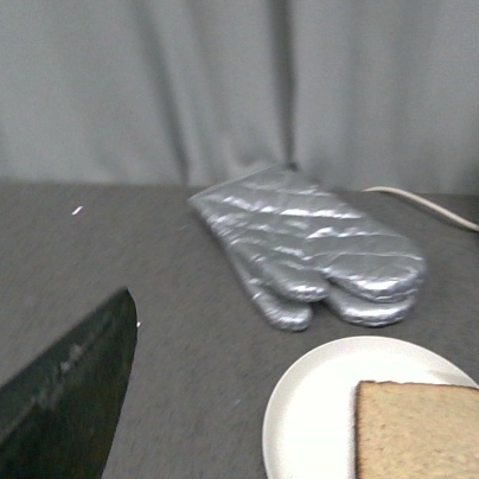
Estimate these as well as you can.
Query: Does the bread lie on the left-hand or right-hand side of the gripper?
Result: Right
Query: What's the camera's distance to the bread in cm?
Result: ~35.8 centimeters
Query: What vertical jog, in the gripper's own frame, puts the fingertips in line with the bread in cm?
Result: Down 26.3 centimeters
